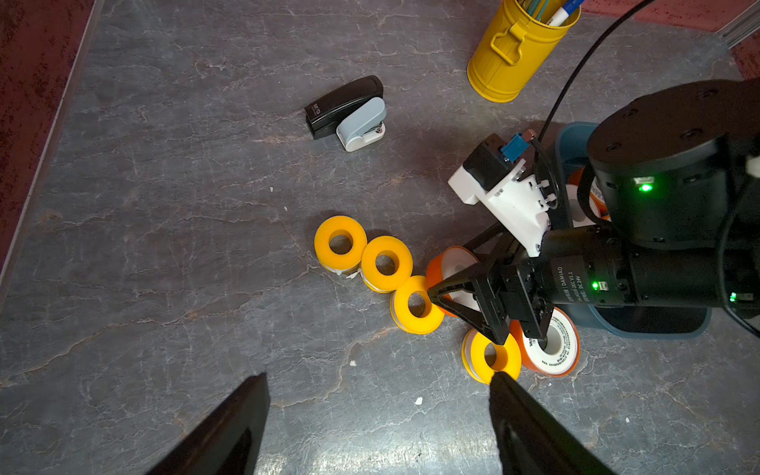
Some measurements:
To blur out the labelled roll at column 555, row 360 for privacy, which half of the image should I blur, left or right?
right
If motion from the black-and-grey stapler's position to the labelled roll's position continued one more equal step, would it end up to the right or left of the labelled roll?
right
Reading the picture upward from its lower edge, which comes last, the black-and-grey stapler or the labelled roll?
the black-and-grey stapler
